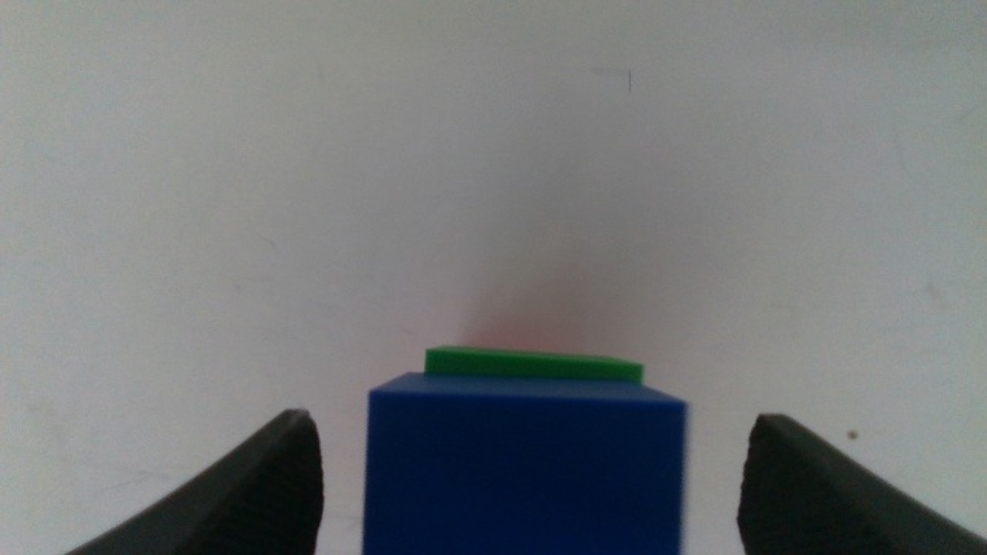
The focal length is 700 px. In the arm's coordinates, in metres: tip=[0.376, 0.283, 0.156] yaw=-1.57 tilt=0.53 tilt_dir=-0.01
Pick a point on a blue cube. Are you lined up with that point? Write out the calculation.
Blue cube: pixel (525, 469)
Where the gripper would land: (524, 465)
Gap right in the image ≈ 0.000 m
Gap up in the image ≈ -0.001 m
Image right, in the arm's axes = (cos(yaw), sin(yaw)) = (cos(-1.57), sin(-1.57)) = (0.001, -1.000)
Image up, in the arm's axes = (-sin(yaw), cos(yaw)) = (1.000, 0.001)
Move = gap right * image right + gap up * image up = 0.000 * (0.001, -1.000) + (-0.001) * (1.000, 0.001) = (-0.001, 0.000) m
Goal = tip + move = (0.376, 0.283) + (-0.001, 0.000) = (0.375, 0.283) m
Length of the move = sqrt((-0.001)^2 + 0.000^2) = 0.001 m
Lined up (within 0.02 m)? 0.001 < 0.02, so yes
